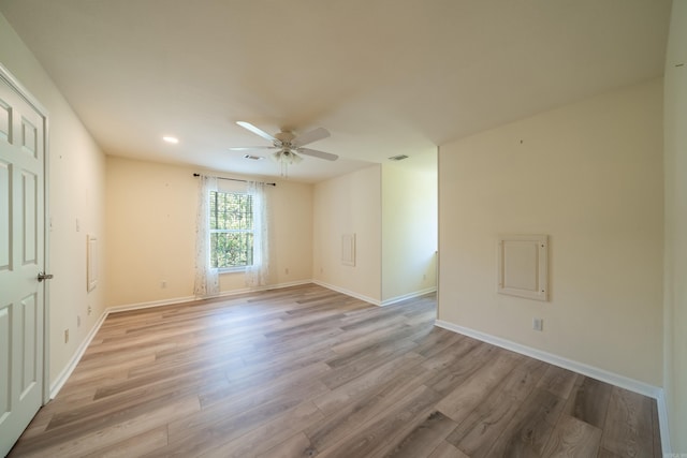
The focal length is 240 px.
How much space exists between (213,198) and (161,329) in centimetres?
255

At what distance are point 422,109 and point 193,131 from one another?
8.54 ft

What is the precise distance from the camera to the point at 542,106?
7.62 ft

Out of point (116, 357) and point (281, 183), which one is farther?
point (281, 183)

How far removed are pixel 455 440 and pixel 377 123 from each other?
278cm

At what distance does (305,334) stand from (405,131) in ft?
9.19

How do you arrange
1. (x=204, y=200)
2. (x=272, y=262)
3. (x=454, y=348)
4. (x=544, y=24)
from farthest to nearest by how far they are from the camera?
(x=272, y=262) > (x=204, y=200) > (x=454, y=348) > (x=544, y=24)

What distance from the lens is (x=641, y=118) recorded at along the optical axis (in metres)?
1.96

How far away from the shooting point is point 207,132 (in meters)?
2.92

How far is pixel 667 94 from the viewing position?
170cm

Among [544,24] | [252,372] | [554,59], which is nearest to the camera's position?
[544,24]

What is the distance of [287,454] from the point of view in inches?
56.6

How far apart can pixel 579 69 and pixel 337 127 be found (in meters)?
2.06

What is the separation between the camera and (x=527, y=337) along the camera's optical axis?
255 centimetres

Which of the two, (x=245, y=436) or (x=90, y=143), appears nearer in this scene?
(x=245, y=436)

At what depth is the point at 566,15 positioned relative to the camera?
1.36 metres

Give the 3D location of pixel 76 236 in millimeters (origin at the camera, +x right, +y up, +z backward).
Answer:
(-2750, -77, -2508)

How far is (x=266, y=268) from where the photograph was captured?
5391mm

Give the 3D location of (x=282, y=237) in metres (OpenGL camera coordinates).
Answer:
(-1.43, -0.20, -5.74)

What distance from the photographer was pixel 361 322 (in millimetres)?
3504

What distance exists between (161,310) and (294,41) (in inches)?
174

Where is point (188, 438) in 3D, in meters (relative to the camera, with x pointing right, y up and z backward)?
(-0.99, -1.33, -1.55)

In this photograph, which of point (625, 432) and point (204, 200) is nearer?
point (625, 432)
